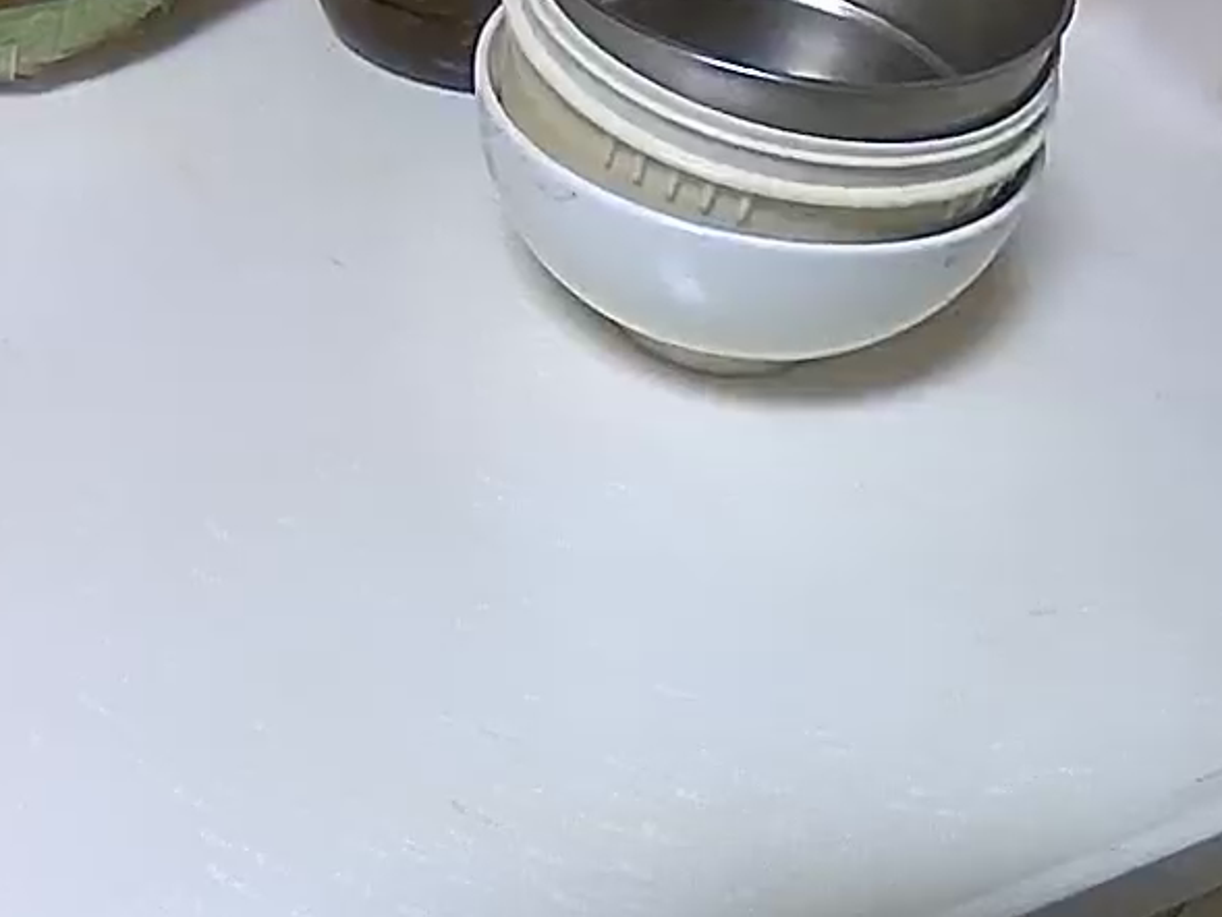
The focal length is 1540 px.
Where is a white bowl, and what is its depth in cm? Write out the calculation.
Location: (720, 301)
Opposite edges: (486, 157), (946, 306)
Apparent span = √((946 − 486)² + (306 − 157)²) = 484 px
Physical span ≈ 9.8 cm
Distance = focal length × physical span / apparent span = 1540 × 9.8 / 484 = 31.2 cm
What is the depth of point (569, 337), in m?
0.35
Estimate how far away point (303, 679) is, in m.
0.28
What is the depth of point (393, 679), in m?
0.28
